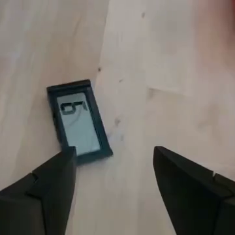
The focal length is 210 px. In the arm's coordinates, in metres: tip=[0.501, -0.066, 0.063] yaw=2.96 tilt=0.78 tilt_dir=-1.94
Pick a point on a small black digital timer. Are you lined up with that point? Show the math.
Small black digital timer: pixel (79, 122)
Spot straight below the gripper: (96, 171)
Gap right in the picture: about -0.014 m
Gap up in the picture: about 0.034 m
Picture right, in the arm's axes = (cos(yaw), sin(yaw)) = (cos(2.96), sin(2.96)) = (-0.984, 0.181)
Picture up, in the arm's axes = (-sin(yaw), cos(yaw)) = (-0.181, -0.984)
Move = gap right * picture right + gap up * picture up = -0.014 * (-0.984, 0.181) + 0.034 * (-0.181, -0.984) = (0.008, -0.036) m
Goal = tip + move = (0.501, -0.066) + (0.008, -0.036) = (0.509, -0.102) m
Distance to move = sqrt(0.008^2 + (-0.036)^2) = 0.037 m
Lined up (within 0.02 m)? 0.037 >= 0.02, so no
